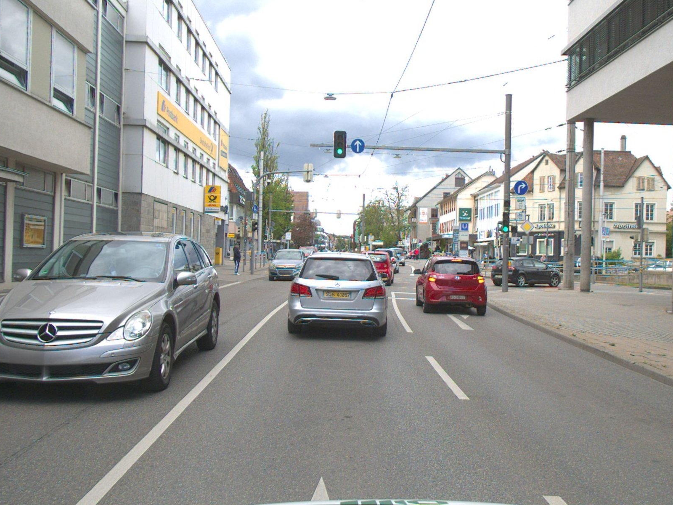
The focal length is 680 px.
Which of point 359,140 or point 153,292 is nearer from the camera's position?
point 153,292

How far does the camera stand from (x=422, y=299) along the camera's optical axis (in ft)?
65.6

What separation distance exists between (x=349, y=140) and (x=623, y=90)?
10411 millimetres

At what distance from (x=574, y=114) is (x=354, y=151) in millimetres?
8993

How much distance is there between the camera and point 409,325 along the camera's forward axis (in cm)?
1436

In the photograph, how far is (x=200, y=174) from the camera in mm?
43048

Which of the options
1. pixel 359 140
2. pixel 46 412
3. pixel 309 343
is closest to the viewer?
pixel 46 412

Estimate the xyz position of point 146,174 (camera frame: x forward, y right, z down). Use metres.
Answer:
(30.78, -8.54, -3.33)

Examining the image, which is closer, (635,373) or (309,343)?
(635,373)

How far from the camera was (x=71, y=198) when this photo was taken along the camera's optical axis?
2475cm

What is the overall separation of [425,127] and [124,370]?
22346 mm

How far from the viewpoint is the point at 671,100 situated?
23720 millimetres

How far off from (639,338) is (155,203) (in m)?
24.3

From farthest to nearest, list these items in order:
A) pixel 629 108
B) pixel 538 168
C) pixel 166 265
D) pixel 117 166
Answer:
pixel 538 168 → pixel 117 166 → pixel 629 108 → pixel 166 265

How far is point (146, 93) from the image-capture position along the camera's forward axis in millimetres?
30552

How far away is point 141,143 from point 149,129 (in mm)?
882

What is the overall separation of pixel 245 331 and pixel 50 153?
36.7 ft

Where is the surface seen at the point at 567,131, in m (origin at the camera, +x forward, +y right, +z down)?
(30.69, 10.55, -5.25)

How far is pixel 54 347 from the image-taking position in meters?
7.00

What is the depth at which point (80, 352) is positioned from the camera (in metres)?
6.96

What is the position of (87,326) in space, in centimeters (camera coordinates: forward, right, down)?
(708, -256, 73)

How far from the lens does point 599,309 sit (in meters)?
20.1

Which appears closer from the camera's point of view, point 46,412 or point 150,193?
point 46,412
